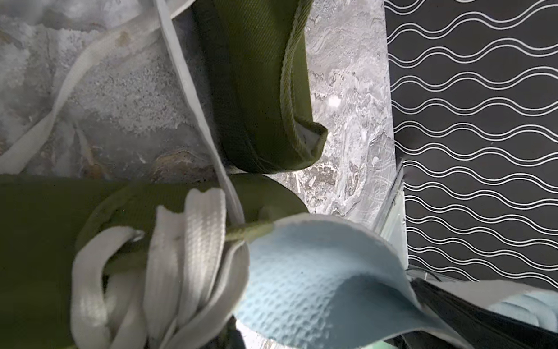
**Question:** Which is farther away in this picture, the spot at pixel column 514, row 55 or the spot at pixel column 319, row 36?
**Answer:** Out of the spot at pixel column 514, row 55 and the spot at pixel column 319, row 36, the one further from the camera is the spot at pixel column 514, row 55.

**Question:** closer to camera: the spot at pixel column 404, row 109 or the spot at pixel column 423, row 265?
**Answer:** In the comparison between the spot at pixel column 404, row 109 and the spot at pixel column 423, row 265, the closer to the camera is the spot at pixel column 404, row 109.

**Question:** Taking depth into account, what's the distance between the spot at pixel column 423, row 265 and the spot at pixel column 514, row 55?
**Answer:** The Euclidean distance from the spot at pixel column 423, row 265 to the spot at pixel column 514, row 55 measures 460 mm.

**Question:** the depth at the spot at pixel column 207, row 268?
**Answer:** The camera depth at the spot at pixel column 207, row 268 is 88 mm.

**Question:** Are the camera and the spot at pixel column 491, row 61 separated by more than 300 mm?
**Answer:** yes

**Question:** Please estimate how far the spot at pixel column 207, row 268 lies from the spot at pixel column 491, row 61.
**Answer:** The vector from the spot at pixel column 207, row 268 to the spot at pixel column 491, row 61 has a length of 560 mm.

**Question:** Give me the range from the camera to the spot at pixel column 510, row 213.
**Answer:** Along the camera's viewing axis, the spot at pixel column 510, row 213 is 617 mm out.

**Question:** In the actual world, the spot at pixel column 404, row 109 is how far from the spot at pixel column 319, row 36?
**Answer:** The spot at pixel column 319, row 36 lies at a distance from the spot at pixel column 404, row 109 of about 344 mm.

